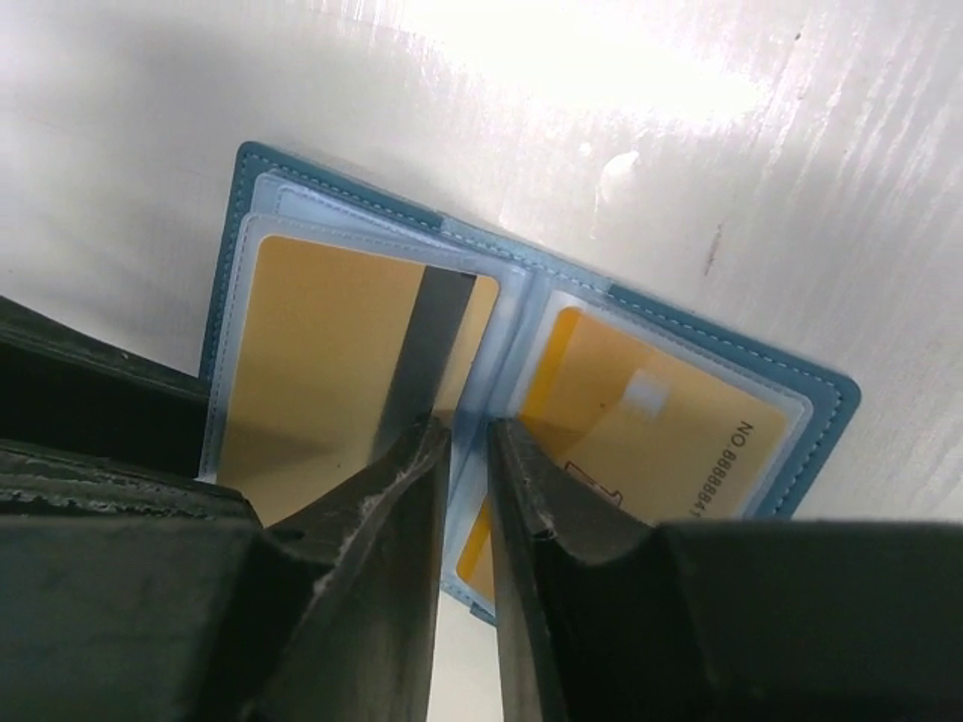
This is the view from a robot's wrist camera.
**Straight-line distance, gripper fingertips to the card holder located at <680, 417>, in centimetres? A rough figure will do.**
5 centimetres.

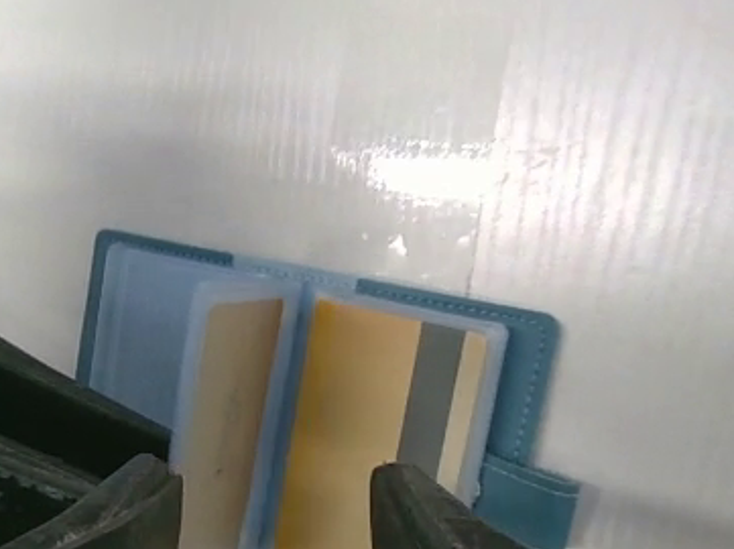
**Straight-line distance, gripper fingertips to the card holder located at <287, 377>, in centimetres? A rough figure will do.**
9 centimetres.

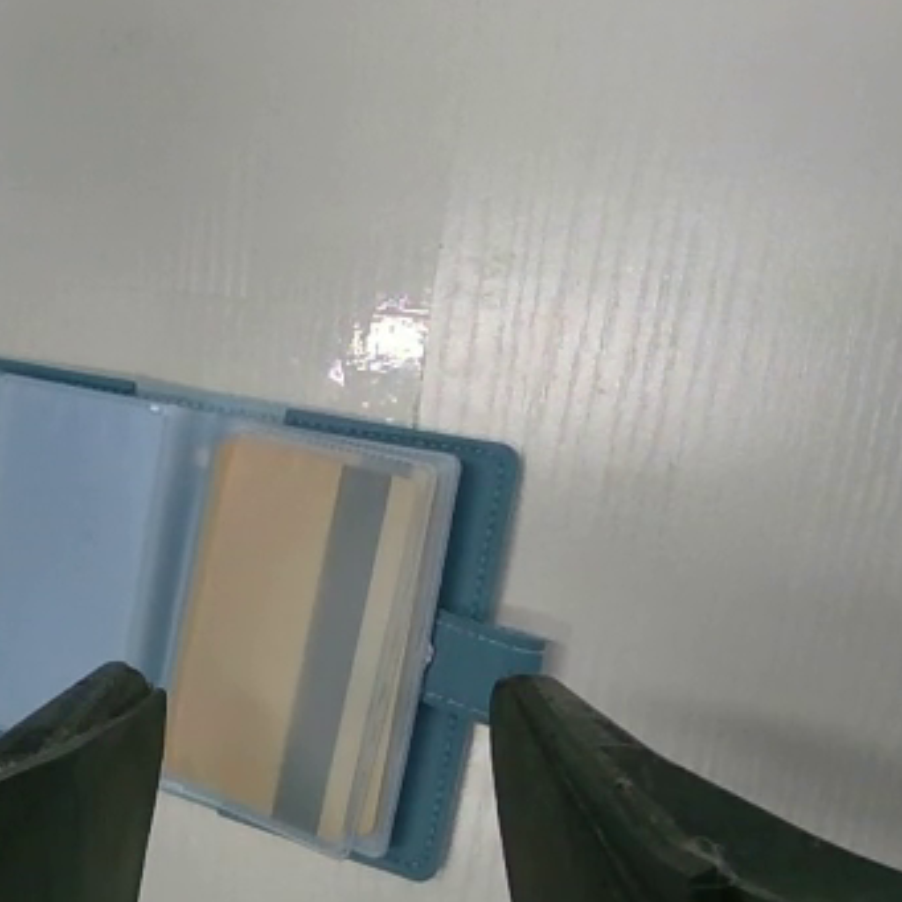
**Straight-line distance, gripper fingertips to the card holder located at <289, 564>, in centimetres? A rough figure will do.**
10 centimetres.

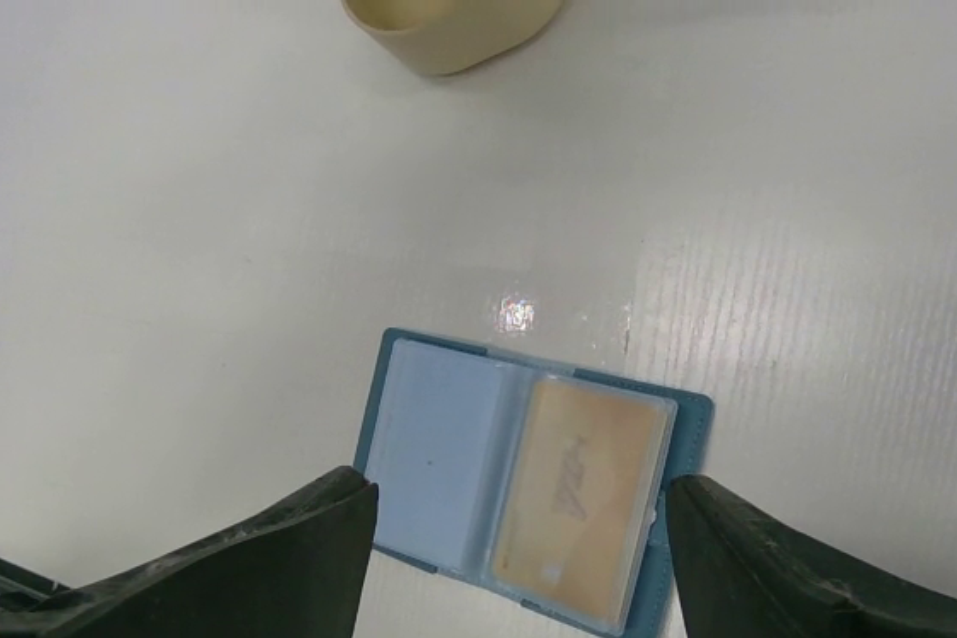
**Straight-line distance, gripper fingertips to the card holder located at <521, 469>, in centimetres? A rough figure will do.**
14 centimetres.

